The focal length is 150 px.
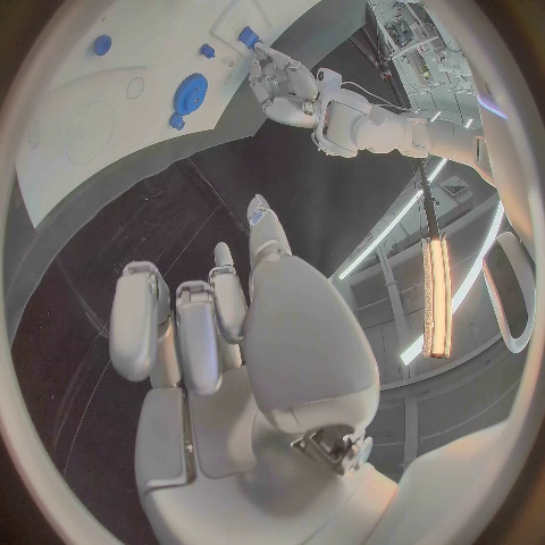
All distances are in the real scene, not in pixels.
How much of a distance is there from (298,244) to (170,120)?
106.1 cm

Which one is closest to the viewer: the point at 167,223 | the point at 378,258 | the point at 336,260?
the point at 167,223

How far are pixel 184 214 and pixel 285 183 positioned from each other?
0.614 meters

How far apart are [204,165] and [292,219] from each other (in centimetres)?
64.6

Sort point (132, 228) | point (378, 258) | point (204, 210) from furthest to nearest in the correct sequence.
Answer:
point (378, 258) > point (204, 210) > point (132, 228)

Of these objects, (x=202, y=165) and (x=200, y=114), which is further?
(x=202, y=165)

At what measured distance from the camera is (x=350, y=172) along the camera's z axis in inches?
31.69

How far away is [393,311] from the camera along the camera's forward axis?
1.547 meters

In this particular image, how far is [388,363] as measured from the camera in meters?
1.653

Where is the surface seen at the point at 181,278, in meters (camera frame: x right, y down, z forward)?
(-0.437, 0.029, 0.706)

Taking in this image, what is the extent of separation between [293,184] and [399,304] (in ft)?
5.999

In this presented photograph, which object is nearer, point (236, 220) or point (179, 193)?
point (179, 193)

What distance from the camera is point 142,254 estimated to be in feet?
1.860

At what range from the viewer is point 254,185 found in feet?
2.950

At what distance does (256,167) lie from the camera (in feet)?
2.713

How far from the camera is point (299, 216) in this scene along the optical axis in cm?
101.4

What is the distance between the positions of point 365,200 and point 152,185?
1.324 m

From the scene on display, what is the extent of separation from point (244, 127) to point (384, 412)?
230.7 cm

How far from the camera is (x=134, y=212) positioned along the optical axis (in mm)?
547

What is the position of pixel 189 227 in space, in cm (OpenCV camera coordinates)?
(-44.0, -19.8, 78.4)

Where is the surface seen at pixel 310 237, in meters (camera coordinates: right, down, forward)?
(0.326, -0.204, 1.116)

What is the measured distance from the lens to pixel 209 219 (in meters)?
0.899

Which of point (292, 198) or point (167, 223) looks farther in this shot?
point (292, 198)
